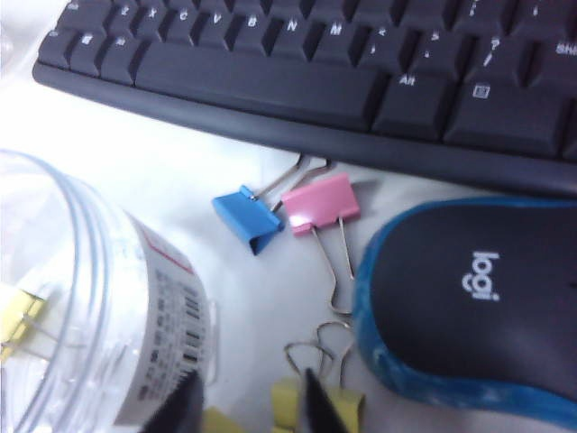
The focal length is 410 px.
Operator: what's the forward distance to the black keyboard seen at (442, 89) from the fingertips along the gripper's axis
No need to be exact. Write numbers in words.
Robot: Seventy-seven millimetres
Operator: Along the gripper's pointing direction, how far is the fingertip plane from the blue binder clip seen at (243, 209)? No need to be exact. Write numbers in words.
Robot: Seventy-one millimetres
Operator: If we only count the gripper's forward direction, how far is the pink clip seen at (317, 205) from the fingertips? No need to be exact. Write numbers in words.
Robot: Sixty-six millimetres
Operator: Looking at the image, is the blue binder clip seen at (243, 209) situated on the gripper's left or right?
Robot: Left
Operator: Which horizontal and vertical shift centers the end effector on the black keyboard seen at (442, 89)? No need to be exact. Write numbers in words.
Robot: Right fifty-six millimetres, up forty-six millimetres
